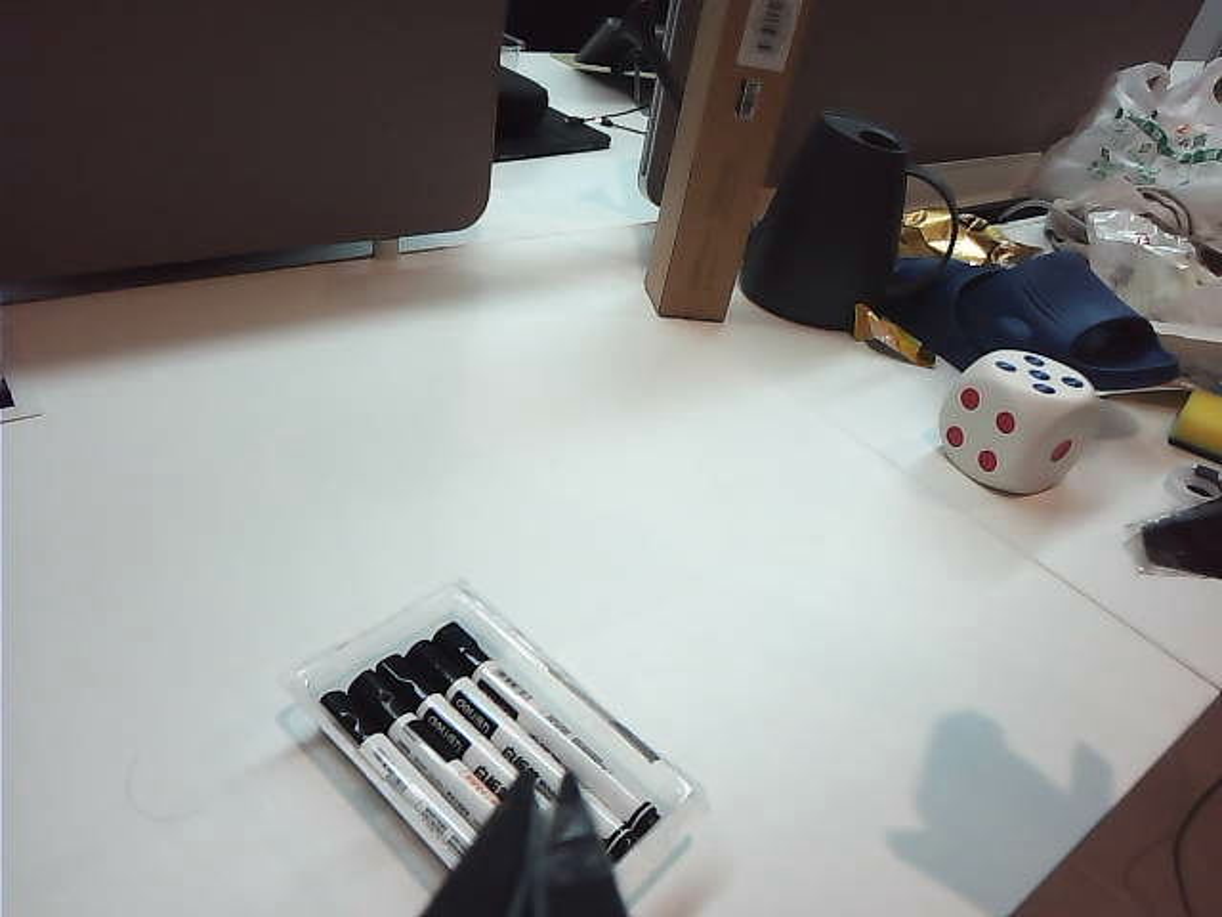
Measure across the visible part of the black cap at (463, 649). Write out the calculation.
Physical size ≈ 2.8 cm
Edges: (442, 627), (479, 666)
Size in the image = √((479 − 442)² + (666 − 627)²) = 54 px
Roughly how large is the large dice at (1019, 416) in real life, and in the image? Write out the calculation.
Physical size ≈ 10.5 cm
Edges: (985, 485), (1048, 360)
Size in the image = √((1048 − 985)² + (485 − 360)²) = 140 px
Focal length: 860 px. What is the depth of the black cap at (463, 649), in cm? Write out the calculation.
Distance from the camera = focal length × physical size ÷ size in the image = 860 × 2.8 ÷ 54 = 44.6 cm
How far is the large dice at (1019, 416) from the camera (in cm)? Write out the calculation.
Distance from the camera = focal length × physical size ÷ size in the image = 860 × 10.5 ÷ 140 = 64.5 cm
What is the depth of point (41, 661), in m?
0.404
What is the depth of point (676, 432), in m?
0.654
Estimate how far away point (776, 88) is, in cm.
70.8
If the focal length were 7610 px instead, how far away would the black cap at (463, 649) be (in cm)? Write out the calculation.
Distance from the camera = focal length × physical size ÷ size in the image = 7610 × 2.8 ÷ 54 = 394.6 cm
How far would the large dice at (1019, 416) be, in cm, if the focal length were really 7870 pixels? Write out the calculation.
Distance from the camera = focal length × physical size ÷ size in the image = 7870 × 10.5 ÷ 140 = 590.2 cm
